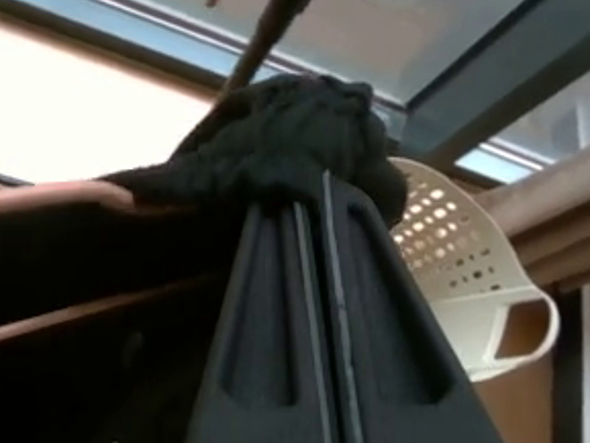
(1) Could you estimate how far the spot at pixel (13,109) is from the camera? Measure in feet. Roughly is fine.
Solution: 4 feet
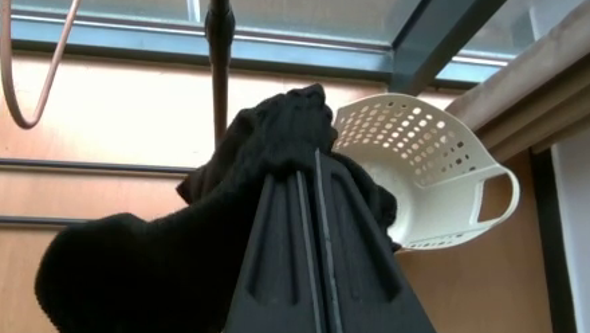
(2) Could you estimate how far the spot at pixel (207,97) is from the camera? Measure in feet. Roughly is fine.
Solution: 4 feet
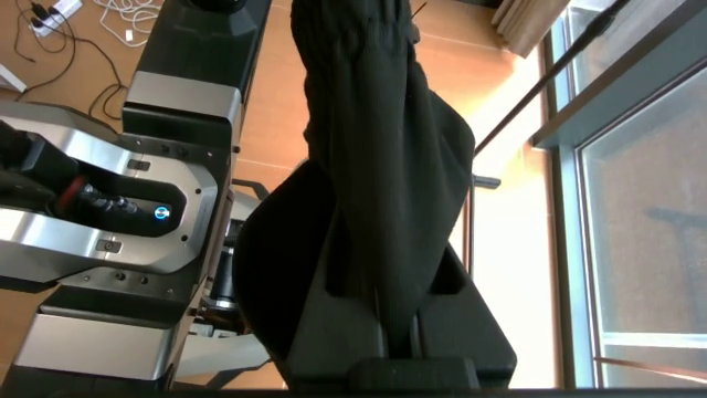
(3) Could you estimate how far the spot at pixel (703,187) is from the camera? Measure in feet. Roughly is fine.
Solution: 3 feet
